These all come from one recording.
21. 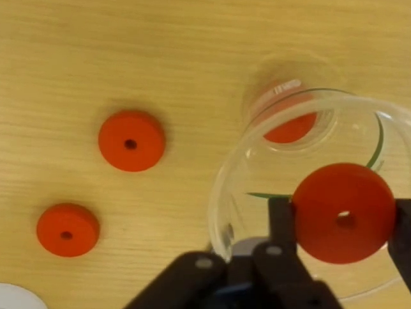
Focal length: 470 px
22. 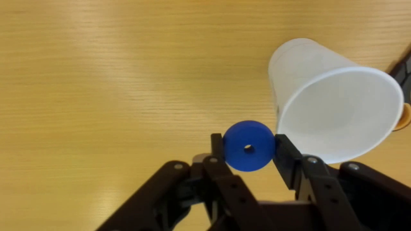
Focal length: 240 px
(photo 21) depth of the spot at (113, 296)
approx. 13.4 inches
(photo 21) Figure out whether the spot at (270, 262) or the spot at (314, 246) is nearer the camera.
the spot at (270, 262)
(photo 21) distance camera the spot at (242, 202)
approx. 11.8 inches
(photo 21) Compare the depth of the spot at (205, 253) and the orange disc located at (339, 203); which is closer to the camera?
the spot at (205, 253)
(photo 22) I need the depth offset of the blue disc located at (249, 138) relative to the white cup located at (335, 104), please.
approx. -2.0 inches
